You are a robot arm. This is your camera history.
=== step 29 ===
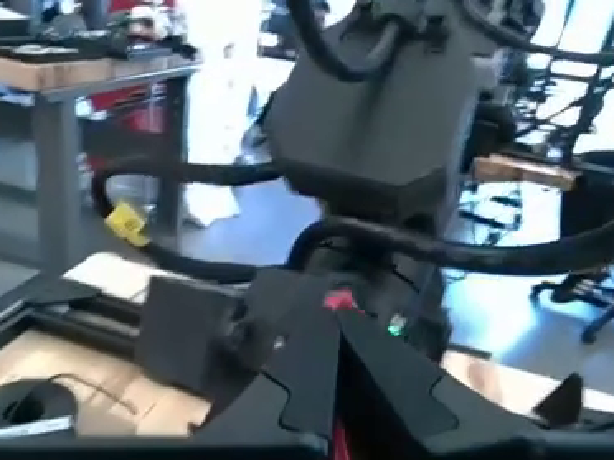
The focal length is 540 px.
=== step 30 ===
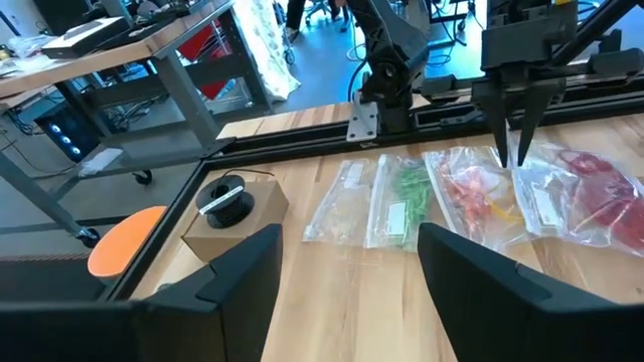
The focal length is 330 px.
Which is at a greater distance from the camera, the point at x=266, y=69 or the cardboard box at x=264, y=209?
The point at x=266, y=69 is deeper.

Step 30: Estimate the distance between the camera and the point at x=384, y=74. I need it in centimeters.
Maybe 45.9 cm.

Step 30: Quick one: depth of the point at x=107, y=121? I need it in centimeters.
Somewhere near 222.0 cm.

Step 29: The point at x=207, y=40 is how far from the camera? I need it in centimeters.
I'd say 264.7 cm.

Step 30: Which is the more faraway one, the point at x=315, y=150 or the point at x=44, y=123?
The point at x=44, y=123 sits farther back.

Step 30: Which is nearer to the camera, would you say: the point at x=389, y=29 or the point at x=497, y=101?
That would be the point at x=497, y=101.

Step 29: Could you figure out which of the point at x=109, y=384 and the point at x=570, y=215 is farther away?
Probably the point at x=570, y=215.

